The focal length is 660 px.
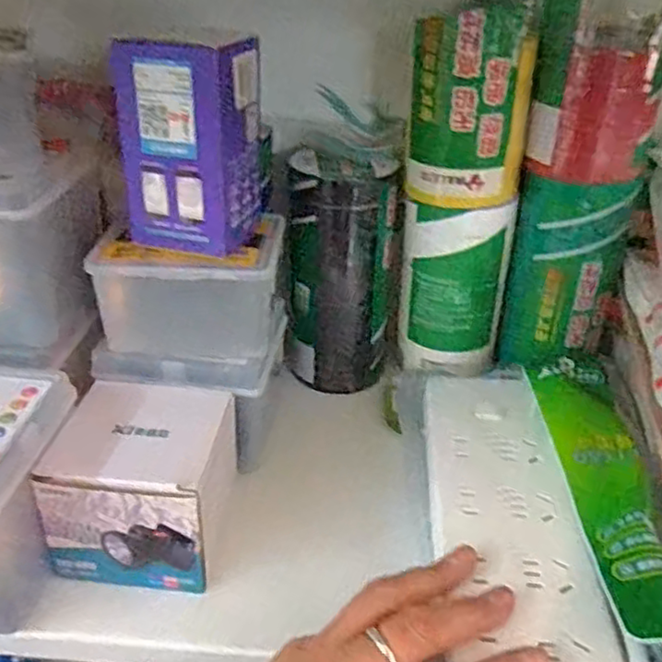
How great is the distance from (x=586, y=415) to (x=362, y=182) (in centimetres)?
19.1

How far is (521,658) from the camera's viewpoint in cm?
26.8

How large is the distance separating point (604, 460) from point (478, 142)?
7.39 inches

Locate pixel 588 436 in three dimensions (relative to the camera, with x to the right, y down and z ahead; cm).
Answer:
(14.2, 5.8, 36.7)

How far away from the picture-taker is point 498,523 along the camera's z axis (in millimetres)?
339

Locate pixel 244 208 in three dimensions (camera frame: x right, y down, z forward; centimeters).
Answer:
(-4.7, -6.7, 35.9)

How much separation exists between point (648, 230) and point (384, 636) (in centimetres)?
30.0

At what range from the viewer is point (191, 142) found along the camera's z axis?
32.2 cm

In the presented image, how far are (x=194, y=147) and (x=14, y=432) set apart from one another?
6.31 inches

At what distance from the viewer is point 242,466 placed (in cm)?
39.3

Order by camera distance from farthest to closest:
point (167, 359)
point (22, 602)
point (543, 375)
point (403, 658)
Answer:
point (543, 375), point (167, 359), point (22, 602), point (403, 658)

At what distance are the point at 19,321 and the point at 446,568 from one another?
0.25 meters

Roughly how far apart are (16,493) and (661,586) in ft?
0.93

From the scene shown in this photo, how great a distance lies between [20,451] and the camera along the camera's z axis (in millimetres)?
294

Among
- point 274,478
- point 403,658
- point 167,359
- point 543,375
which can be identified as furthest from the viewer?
point 274,478

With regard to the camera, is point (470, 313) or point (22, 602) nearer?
point (22, 602)

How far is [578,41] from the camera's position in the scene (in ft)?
1.19

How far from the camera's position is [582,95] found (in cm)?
37.3

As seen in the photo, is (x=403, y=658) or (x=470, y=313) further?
(x=470, y=313)

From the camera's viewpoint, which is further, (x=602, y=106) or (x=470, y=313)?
(x=470, y=313)

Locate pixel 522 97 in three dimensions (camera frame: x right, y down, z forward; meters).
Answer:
(0.107, -0.131, 0.375)

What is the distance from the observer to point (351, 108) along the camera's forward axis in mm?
450

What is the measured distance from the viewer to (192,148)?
1.064ft
